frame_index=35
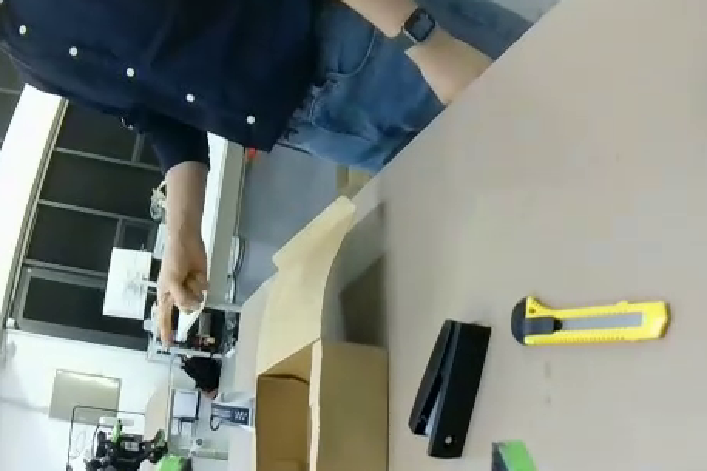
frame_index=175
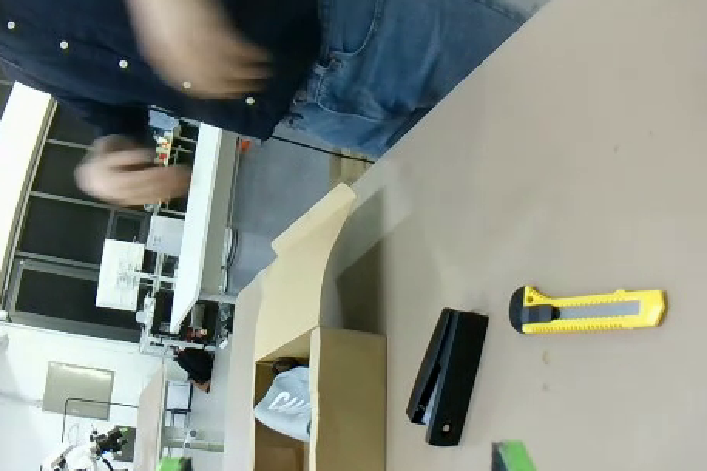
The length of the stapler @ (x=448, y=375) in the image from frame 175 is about 11.9 cm.
